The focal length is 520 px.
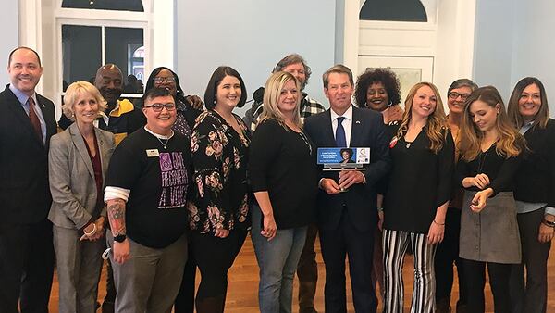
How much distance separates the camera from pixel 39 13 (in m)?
5.16

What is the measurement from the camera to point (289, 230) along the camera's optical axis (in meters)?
2.67

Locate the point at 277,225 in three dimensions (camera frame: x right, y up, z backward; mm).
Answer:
(2, -350, -2633)

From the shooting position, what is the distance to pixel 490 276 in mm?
2844

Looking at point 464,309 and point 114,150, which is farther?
point 464,309

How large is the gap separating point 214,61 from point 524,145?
328cm

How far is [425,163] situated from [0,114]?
225 centimetres

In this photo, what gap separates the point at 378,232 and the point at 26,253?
6.79 feet

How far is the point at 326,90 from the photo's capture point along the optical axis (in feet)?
9.44

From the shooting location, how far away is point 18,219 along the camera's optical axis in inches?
108

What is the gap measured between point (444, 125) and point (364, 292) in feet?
3.31

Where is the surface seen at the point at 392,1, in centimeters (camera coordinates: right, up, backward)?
(134, 180, -601)

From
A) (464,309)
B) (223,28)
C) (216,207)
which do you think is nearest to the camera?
(216,207)

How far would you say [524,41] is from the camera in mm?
5703

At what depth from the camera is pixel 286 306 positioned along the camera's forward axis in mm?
2801

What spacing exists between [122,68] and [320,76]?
86.7 inches

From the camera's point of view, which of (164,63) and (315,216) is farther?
(164,63)

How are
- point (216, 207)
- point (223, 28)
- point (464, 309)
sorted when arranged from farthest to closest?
point (223, 28) → point (464, 309) → point (216, 207)

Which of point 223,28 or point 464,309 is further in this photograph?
point 223,28

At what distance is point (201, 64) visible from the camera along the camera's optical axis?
17.1 ft

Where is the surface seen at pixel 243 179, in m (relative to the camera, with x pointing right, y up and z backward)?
(-0.17, -0.12, -2.63)

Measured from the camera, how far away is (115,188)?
2.42 metres

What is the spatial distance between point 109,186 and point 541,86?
2372 millimetres
